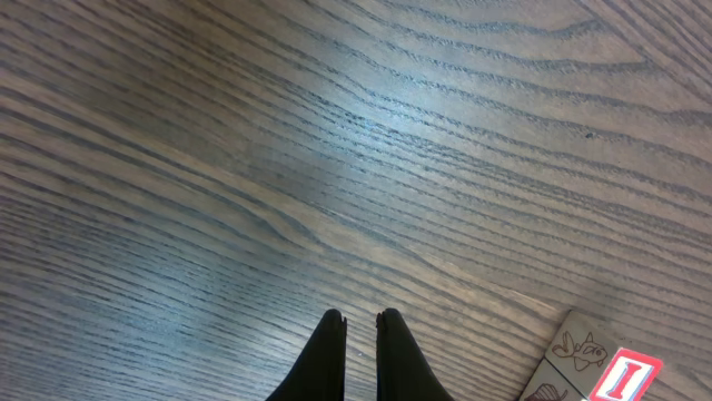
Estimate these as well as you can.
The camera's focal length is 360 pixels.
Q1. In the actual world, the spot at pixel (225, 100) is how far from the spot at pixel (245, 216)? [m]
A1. approx. 0.045m

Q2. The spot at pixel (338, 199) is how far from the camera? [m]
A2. approx. 0.149m

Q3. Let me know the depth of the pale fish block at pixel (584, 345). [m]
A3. approx. 0.175m

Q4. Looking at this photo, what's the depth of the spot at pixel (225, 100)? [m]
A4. approx. 0.131m

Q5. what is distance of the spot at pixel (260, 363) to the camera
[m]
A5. approx. 0.163m

